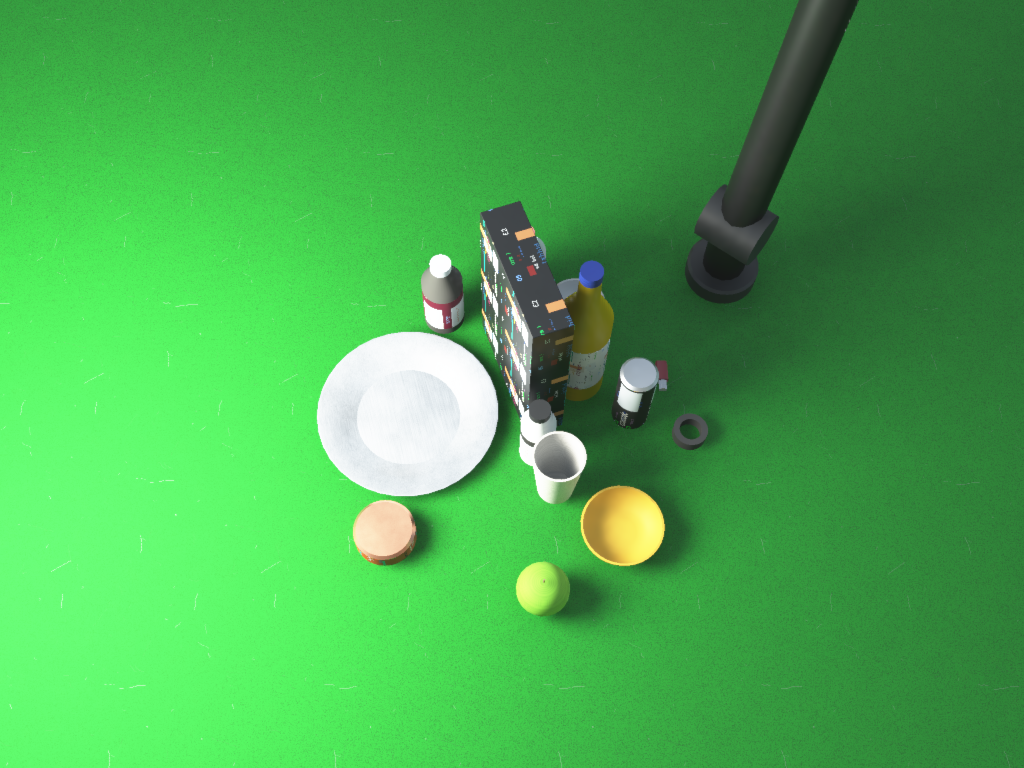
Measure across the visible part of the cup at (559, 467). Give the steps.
True size ≈ 7.0 cm
Opposite edges: (534, 467), (583, 467)
Size in the image = 583 − 534 = 49 px
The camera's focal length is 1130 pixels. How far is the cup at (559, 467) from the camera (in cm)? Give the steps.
Distance from the camera = focal length × true size ÷ size in the image = 1130 × 7.0 ÷ 49 = 161.4 cm
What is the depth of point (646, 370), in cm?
153.4
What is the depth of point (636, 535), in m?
1.568
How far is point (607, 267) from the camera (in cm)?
176.2
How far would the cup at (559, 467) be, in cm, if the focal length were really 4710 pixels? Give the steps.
Distance from the camera = focal length × true size ÷ size in the image = 4710 × 7.0 ÷ 49 = 672.9 cm
